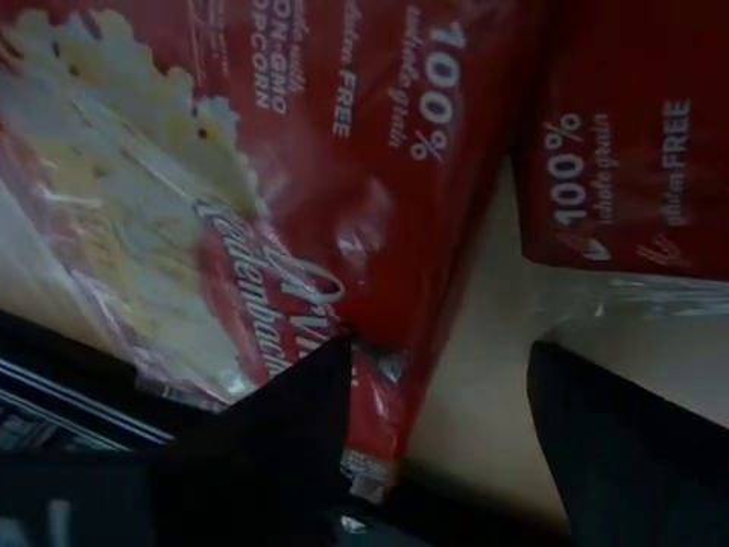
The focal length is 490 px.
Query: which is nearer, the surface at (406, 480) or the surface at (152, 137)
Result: The surface at (152, 137).
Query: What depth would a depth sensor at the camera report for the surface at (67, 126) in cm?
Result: 11.0 cm.
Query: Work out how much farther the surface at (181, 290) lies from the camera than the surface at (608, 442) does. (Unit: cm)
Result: 5.7 cm.
